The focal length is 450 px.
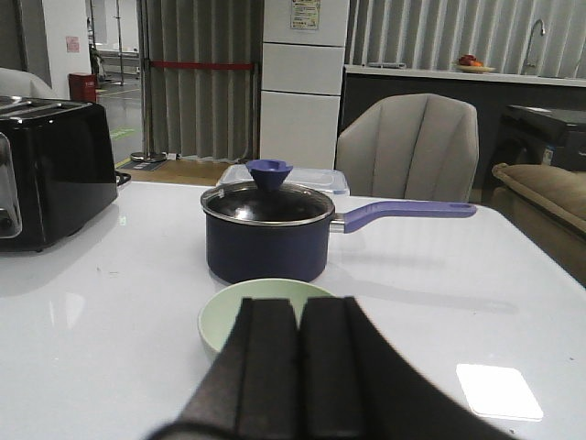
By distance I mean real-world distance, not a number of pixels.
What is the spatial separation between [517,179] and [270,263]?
132.4 centimetres

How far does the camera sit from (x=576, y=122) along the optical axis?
169.3 cm

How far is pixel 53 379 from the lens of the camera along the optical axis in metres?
0.39

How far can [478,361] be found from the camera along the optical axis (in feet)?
1.46

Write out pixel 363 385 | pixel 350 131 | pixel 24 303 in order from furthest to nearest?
1. pixel 350 131
2. pixel 24 303
3. pixel 363 385

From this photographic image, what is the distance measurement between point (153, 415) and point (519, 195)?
1502mm

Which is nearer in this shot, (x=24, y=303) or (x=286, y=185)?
(x=24, y=303)

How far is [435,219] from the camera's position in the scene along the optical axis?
83.3 cm

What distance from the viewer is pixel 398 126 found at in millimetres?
1587

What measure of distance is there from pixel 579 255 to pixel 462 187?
1.190ft

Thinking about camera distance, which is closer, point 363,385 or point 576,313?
point 363,385

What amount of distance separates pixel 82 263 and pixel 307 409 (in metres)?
0.58

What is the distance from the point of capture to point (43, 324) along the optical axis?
1.500ft

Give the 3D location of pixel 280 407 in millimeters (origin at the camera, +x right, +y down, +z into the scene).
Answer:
(-2, 33, 75)

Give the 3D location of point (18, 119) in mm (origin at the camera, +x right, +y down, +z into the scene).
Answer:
(-330, -109, 553)

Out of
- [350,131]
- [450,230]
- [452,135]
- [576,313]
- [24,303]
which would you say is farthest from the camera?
[350,131]

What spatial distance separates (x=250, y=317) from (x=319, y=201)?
494 mm

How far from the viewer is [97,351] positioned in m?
0.42

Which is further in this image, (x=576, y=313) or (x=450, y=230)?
(x=450, y=230)

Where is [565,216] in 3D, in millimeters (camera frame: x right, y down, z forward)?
(770, 21, 1272)

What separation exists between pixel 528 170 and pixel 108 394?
1.55m

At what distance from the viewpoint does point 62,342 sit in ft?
1.42

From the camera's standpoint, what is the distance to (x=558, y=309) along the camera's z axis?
551 mm
